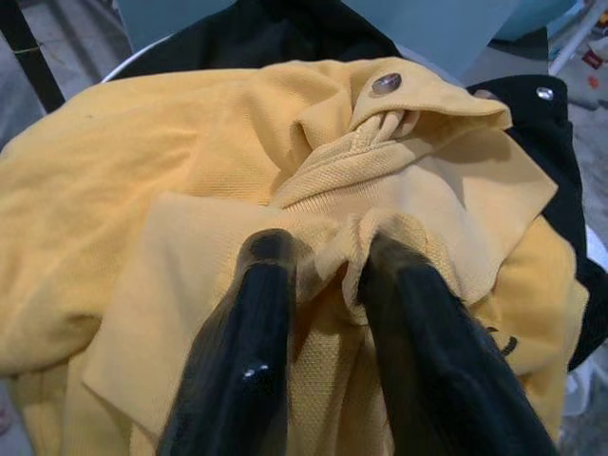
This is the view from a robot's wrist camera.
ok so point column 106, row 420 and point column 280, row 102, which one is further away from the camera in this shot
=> point column 280, row 102
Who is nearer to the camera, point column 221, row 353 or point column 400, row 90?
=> point column 221, row 353
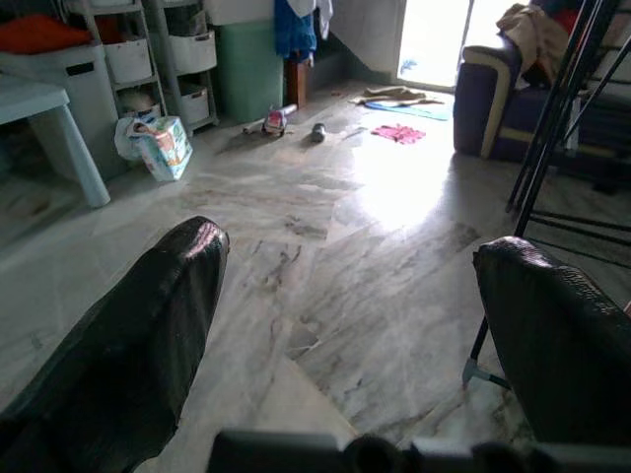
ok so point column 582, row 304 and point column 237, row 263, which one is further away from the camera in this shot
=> point column 237, row 263
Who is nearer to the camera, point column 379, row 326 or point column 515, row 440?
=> point column 515, row 440
